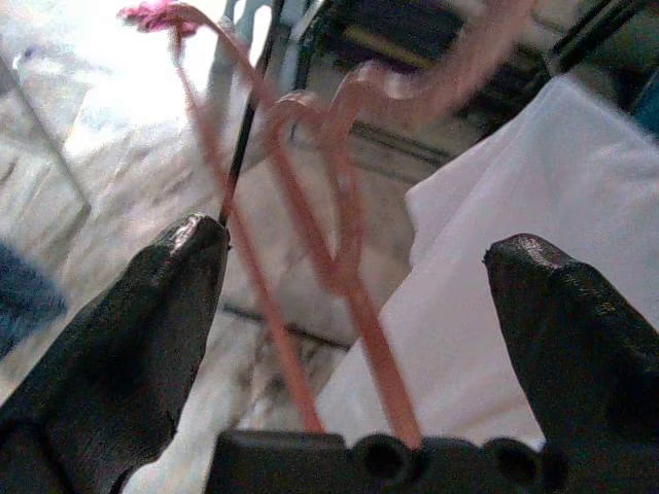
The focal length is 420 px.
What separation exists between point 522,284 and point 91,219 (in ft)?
3.152

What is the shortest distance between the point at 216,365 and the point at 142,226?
0.351 m

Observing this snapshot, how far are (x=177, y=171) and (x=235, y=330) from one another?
17.30 inches

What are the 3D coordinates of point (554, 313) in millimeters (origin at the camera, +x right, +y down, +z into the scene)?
(41, 13, 76)

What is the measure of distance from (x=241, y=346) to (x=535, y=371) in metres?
0.769

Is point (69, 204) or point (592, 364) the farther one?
point (69, 204)

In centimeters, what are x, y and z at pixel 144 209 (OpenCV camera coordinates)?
(-41.2, -7.4, 92.4)

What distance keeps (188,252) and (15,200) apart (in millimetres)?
1005

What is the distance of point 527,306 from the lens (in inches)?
3.34

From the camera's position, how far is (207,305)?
0.090 m

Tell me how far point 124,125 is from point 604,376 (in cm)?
118.9

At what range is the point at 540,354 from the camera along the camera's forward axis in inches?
3.18

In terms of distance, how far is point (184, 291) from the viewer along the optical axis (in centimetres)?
7.5

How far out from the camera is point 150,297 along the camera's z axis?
0.215 feet

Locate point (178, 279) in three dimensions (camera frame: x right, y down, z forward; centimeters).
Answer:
(-2.6, 0.6, 7.2)

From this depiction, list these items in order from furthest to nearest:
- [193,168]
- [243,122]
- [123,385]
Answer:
1. [193,168]
2. [243,122]
3. [123,385]

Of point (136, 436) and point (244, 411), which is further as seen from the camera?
point (244, 411)

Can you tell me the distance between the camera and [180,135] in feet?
3.578

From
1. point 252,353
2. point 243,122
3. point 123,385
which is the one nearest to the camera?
point 123,385

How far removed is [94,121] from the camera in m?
1.038

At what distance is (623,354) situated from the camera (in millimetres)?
62

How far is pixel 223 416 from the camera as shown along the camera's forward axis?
720 mm

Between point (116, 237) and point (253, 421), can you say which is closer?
point (253, 421)
